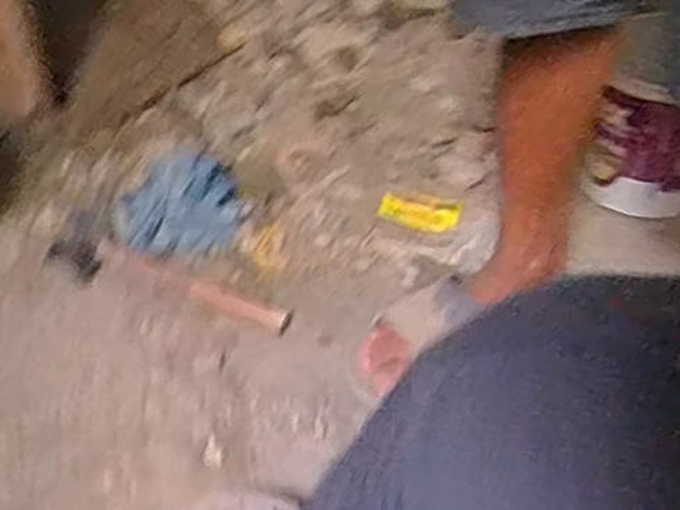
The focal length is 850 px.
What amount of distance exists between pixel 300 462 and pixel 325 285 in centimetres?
24.4

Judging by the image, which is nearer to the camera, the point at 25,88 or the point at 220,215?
the point at 220,215

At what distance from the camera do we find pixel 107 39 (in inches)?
47.93

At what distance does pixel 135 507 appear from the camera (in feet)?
2.73

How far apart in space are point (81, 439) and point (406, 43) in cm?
79.8

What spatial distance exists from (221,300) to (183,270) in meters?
0.06

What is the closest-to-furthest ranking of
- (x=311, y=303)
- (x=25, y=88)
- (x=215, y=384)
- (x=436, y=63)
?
(x=215, y=384) < (x=311, y=303) < (x=25, y=88) < (x=436, y=63)

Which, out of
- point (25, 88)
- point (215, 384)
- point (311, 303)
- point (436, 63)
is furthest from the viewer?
point (436, 63)

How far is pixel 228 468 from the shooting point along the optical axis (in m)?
0.85

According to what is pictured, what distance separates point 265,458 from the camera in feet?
2.88

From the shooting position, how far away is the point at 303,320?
1009 millimetres

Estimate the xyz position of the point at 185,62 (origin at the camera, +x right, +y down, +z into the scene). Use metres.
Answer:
(-0.236, -0.294, 1.289)

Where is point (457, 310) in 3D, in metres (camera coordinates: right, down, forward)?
(0.125, 0.059, 0.907)

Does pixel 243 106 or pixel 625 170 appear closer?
pixel 625 170

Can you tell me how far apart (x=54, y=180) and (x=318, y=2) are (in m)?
0.55

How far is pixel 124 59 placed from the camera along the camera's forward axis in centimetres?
124.2

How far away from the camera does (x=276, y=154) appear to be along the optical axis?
46.29 inches

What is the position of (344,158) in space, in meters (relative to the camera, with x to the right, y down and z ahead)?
(0.007, -0.136, 1.189)

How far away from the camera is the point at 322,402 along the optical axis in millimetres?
935

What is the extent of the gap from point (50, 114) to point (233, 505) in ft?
2.27

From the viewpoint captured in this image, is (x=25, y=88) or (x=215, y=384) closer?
(x=215, y=384)

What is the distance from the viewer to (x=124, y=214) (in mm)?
1017

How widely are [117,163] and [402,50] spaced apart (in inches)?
19.01
